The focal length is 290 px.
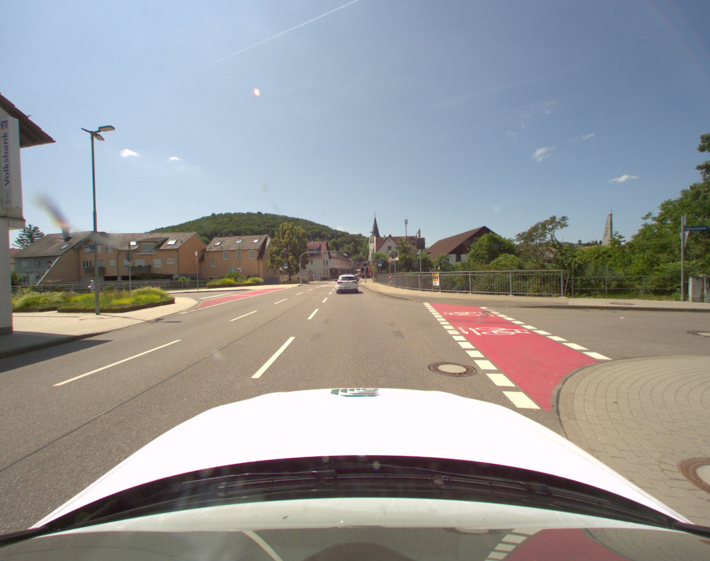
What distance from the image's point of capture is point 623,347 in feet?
20.2

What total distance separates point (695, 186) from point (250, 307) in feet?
74.3

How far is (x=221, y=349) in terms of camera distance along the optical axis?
6105mm

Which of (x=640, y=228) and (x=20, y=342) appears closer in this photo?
(x=20, y=342)

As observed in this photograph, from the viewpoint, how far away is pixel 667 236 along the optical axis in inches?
1167

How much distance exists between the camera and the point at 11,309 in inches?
326

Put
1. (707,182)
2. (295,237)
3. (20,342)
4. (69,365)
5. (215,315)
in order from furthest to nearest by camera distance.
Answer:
(295,237) → (707,182) → (215,315) → (20,342) → (69,365)

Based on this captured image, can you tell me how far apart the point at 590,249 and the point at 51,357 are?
208 ft

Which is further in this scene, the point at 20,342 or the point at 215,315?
the point at 215,315

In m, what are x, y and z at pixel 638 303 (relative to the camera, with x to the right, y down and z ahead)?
(11.06, 0.89, 11.72)

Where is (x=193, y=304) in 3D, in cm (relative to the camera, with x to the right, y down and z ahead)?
(-931, 137, 1679)

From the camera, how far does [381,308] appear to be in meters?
13.0

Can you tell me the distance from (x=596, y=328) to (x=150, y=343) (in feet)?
37.7

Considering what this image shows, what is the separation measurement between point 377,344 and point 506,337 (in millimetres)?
3145

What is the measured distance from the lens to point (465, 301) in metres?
14.2

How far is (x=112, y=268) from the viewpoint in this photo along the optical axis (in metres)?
50.3

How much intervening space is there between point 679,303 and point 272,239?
48421mm

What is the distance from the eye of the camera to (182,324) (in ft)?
33.4

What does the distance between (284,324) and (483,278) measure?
1282 centimetres

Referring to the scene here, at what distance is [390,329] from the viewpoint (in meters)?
8.17

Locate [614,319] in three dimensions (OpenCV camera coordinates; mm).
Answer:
(8010, 1198, 9262)

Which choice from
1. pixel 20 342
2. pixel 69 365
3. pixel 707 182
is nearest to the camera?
pixel 69 365

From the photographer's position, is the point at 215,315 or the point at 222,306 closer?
the point at 215,315
